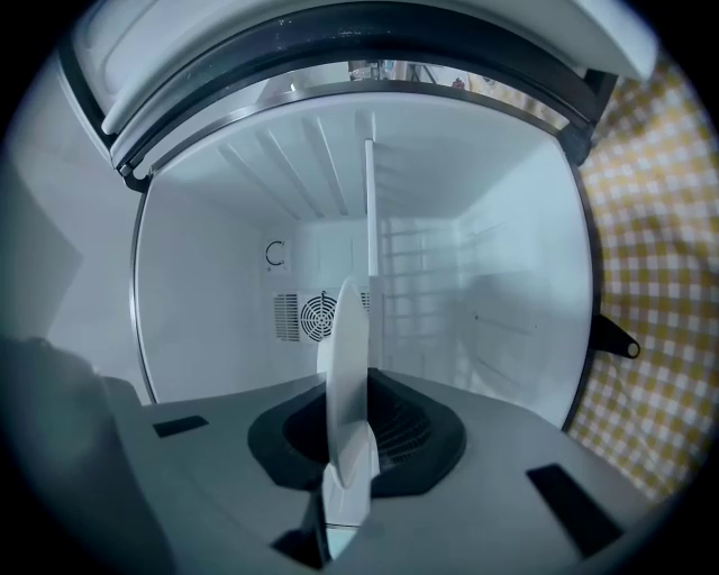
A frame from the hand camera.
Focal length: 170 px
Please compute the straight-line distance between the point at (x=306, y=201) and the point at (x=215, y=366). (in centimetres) 27.0
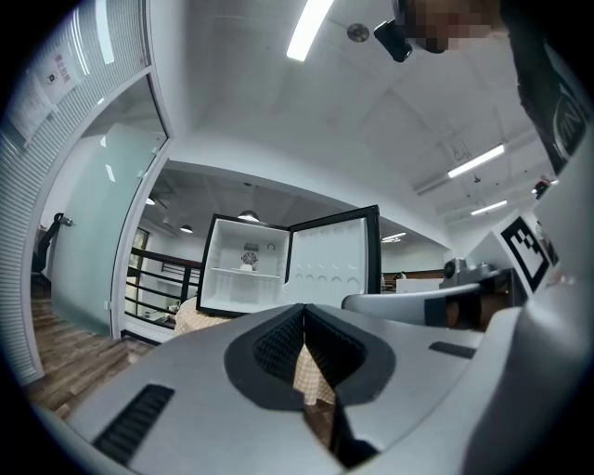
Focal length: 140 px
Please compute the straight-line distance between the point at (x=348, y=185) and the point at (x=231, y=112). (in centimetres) 233.4
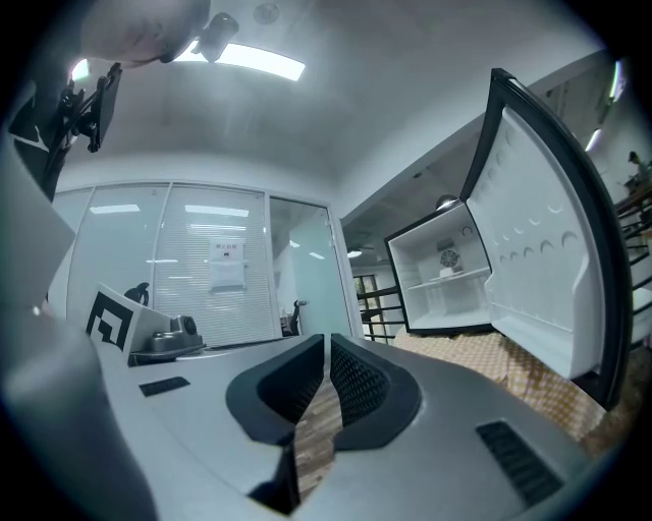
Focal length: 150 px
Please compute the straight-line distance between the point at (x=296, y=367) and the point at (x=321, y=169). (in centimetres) 277.8
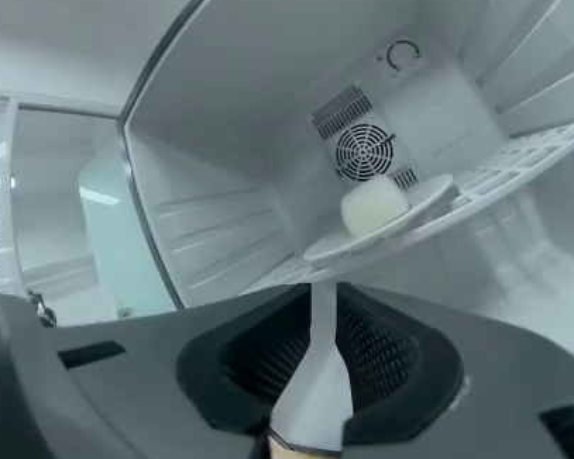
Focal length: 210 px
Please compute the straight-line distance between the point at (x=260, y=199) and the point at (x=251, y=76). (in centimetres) 18.4
